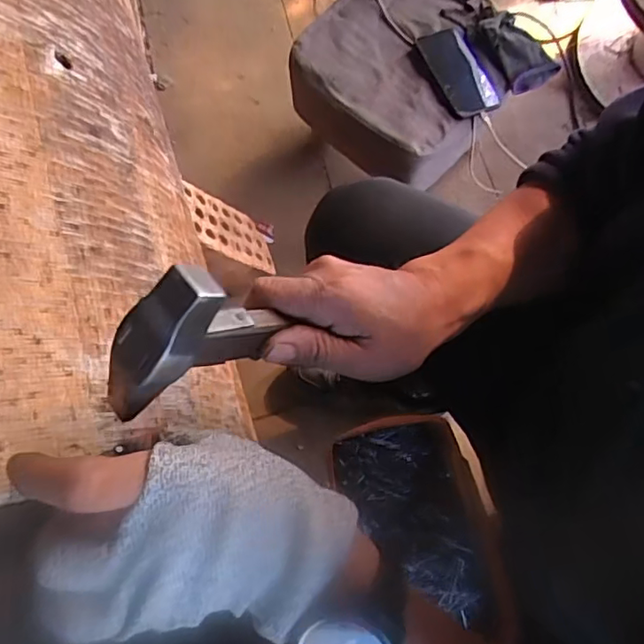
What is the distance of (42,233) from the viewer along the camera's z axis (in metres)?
0.365

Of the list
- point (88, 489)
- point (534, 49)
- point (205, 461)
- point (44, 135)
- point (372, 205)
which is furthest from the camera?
point (534, 49)

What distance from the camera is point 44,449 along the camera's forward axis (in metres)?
0.309

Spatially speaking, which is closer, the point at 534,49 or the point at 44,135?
the point at 44,135

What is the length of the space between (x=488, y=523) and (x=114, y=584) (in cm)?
34.6

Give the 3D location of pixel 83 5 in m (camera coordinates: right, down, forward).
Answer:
(-0.211, -0.280, 0.510)

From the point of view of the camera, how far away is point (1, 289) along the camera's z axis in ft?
1.086

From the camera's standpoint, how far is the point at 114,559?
0.248 meters

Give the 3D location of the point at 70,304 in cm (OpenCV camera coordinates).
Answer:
(-15.4, -1.1, 35.8)

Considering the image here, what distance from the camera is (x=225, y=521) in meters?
0.261

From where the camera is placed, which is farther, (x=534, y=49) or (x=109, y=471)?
(x=534, y=49)

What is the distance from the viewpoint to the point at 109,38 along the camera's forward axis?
1.763 ft

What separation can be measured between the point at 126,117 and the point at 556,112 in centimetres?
86.9

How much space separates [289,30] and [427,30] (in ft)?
1.267

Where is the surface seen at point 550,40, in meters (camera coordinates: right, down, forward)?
(0.462, -0.569, 1.147)

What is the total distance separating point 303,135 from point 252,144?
9.8 cm

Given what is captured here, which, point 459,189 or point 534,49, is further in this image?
point 459,189

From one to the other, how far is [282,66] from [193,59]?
17.8 cm

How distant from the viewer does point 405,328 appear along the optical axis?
0.344m

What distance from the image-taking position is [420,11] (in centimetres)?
89.8

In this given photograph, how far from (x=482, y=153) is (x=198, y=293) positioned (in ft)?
3.067

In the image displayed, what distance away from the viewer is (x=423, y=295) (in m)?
0.366

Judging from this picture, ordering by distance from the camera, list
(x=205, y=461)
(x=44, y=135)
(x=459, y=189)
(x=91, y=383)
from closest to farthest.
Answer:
(x=205, y=461) → (x=91, y=383) → (x=44, y=135) → (x=459, y=189)
